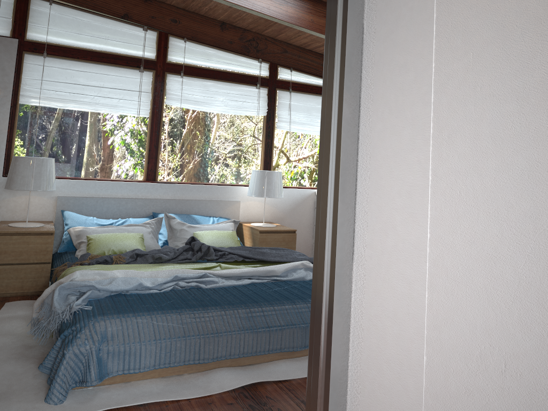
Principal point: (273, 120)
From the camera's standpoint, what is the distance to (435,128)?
0.89 m

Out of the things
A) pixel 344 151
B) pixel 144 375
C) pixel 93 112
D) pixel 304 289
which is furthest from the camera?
pixel 93 112

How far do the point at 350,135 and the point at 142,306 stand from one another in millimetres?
2119

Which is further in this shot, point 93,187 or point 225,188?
point 225,188

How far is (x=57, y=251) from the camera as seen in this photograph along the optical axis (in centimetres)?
438

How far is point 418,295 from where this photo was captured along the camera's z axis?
35.1 inches

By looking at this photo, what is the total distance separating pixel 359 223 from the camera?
1072 mm

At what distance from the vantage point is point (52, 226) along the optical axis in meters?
4.08

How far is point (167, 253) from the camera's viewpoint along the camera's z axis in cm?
361

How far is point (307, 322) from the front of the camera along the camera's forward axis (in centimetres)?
285

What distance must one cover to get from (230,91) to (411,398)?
184 inches

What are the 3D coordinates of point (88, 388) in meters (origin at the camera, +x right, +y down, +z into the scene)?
(-0.90, 1.31, 2.28)

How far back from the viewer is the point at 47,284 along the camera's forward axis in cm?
379

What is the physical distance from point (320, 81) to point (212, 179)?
6.17 ft

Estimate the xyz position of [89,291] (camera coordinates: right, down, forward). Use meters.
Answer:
(-1.07, 0.99, 2.71)

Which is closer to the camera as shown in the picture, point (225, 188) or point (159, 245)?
point (159, 245)

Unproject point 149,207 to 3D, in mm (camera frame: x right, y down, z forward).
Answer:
(-1278, 886, 4776)

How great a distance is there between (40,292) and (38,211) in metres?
0.85

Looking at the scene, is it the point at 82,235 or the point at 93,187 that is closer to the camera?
the point at 82,235

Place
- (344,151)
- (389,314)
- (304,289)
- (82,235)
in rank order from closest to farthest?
(389,314)
(344,151)
(304,289)
(82,235)

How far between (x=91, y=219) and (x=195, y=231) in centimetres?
96

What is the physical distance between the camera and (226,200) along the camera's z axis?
5156mm

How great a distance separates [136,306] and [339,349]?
1.98m
